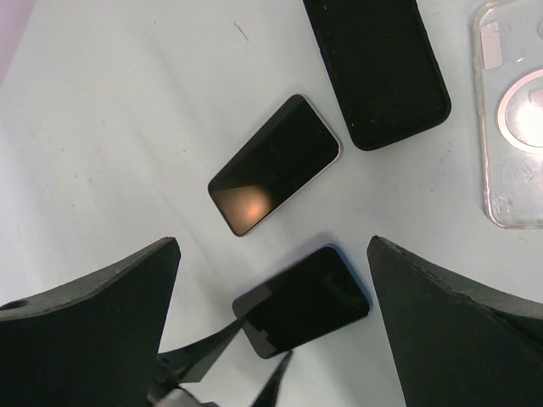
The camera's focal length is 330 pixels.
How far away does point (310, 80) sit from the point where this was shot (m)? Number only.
0.295

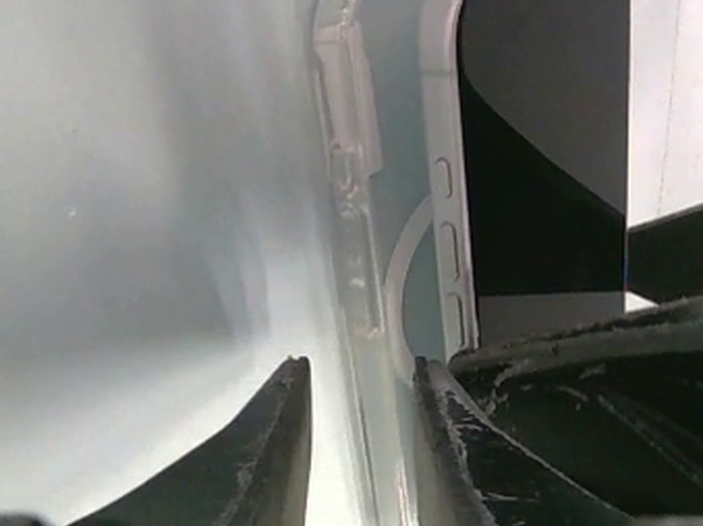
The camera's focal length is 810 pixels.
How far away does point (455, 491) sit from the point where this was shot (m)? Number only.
0.088

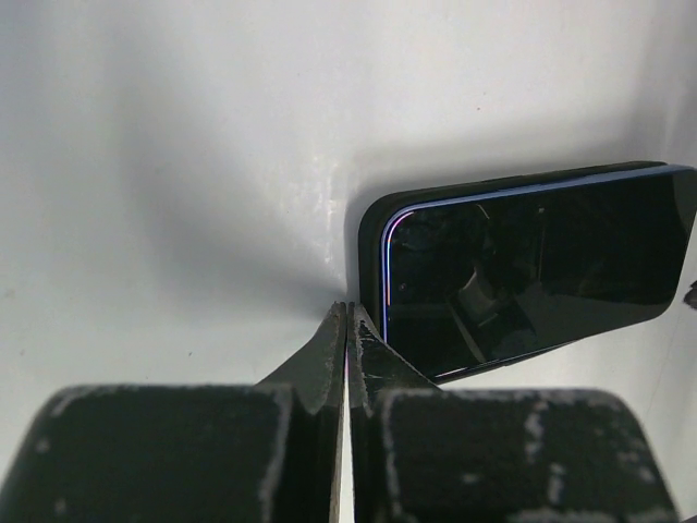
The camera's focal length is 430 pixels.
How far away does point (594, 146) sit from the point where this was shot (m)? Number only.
0.173

